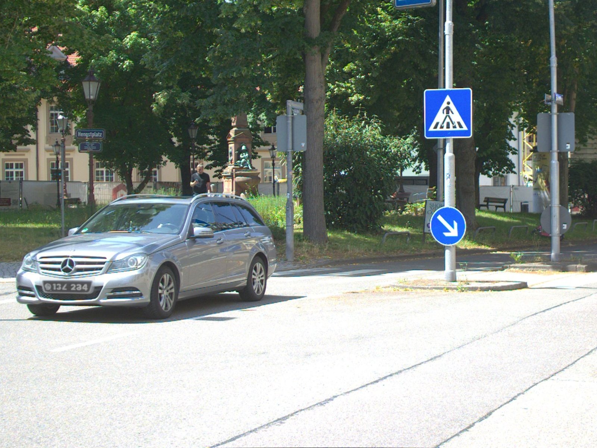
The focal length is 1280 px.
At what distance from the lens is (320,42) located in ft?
91.5

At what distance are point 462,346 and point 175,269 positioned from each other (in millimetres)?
4004

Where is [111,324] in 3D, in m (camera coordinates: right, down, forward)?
(-2.04, 1.09, 13.99)

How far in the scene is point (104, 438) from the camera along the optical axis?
7.81 m

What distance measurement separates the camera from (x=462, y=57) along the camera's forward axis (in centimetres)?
3673

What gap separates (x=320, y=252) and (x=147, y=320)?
522 inches

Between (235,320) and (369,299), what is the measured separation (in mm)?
3229

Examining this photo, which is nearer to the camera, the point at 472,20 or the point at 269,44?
the point at 269,44

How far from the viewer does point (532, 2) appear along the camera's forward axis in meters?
34.8

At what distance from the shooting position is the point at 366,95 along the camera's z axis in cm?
3669

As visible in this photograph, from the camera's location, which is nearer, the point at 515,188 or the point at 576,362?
the point at 576,362

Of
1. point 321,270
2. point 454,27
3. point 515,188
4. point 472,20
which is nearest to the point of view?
point 321,270

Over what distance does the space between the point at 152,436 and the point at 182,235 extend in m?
7.73

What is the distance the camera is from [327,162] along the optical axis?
29.0 m

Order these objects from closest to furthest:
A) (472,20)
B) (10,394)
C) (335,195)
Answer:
(10,394) → (335,195) → (472,20)

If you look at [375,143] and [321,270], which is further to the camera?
[375,143]

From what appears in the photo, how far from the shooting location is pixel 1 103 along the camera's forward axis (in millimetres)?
37655

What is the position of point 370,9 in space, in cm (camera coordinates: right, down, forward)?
(172, -511, 3064)

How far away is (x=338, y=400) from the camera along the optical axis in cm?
926

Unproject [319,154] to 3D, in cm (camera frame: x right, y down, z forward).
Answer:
(48, -157, 2891)

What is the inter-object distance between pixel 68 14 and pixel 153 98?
94.9ft

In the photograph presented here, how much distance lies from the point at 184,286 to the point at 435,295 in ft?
13.8

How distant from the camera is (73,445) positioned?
7.60 metres
